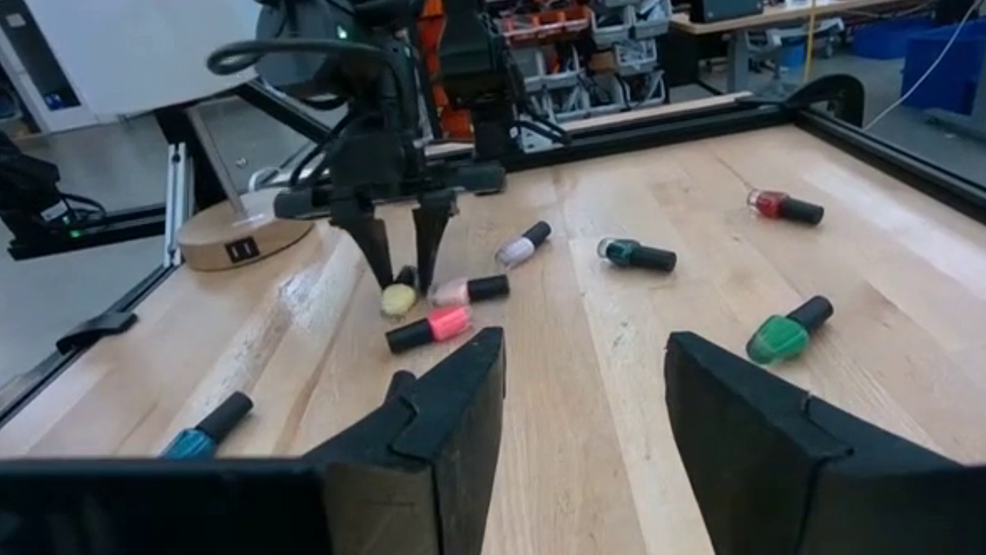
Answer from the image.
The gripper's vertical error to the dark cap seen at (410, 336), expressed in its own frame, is 13 centimetres down.
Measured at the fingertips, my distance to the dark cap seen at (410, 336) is 28 centimetres.
